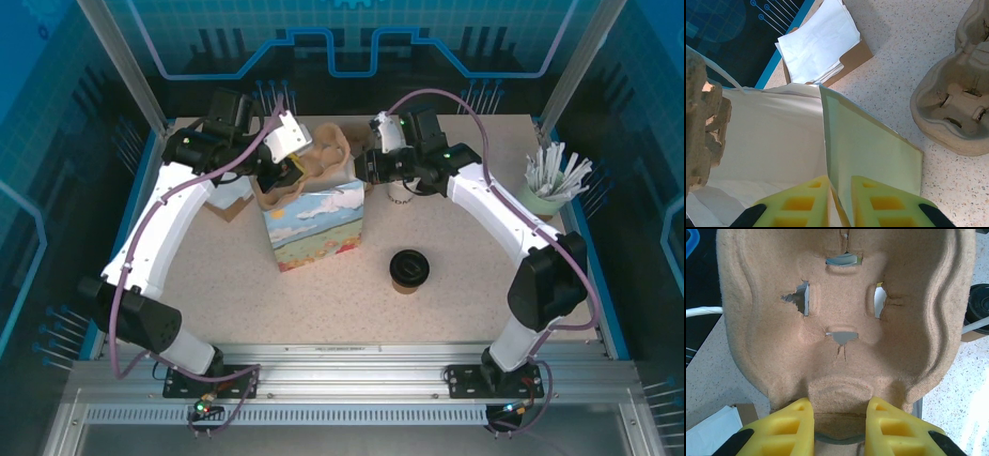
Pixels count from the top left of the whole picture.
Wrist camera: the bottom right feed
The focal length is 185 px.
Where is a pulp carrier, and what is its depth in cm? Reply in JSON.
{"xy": [842, 323], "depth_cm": 11.3}
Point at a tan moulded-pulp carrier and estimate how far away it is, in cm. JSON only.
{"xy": [842, 300], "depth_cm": 11.0}
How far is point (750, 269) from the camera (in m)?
0.08
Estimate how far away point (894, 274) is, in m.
0.10
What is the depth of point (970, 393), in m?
0.34
